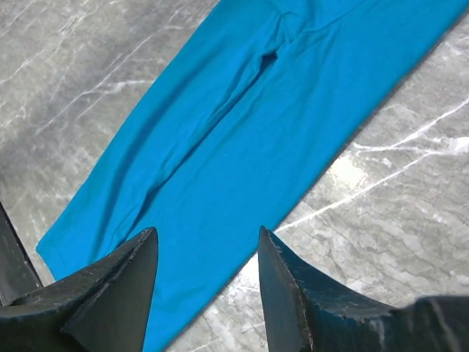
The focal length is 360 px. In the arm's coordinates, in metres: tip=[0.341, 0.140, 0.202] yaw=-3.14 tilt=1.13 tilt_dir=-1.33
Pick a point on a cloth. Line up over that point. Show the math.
Cloth: at (293, 60)
Spot straight below the gripper: (312, 252)
Offset right in the picture ≈ -0.006 m
Offset up in the picture ≈ 0.180 m
Picture right, in the arm's axes = (cos(yaw), sin(yaw)) = (cos(-3.14), sin(-3.14)) = (-1.000, -0.002)
Picture up, in the arm's axes = (-sin(yaw), cos(yaw)) = (0.002, -1.000)
Move = offset right * picture right + offset up * picture up = -0.006 * (-1.000, -0.002) + 0.180 * (0.002, -1.000) = (0.006, -0.180) m
Goal = tip + move = (0.341, 0.140) + (0.006, -0.180) = (0.347, -0.040) m
Distance to move = sqrt(0.006^2 + (-0.180)^2) = 0.180 m
Lined up already (within 0.02 m)? 0.180 >= 0.02, so no
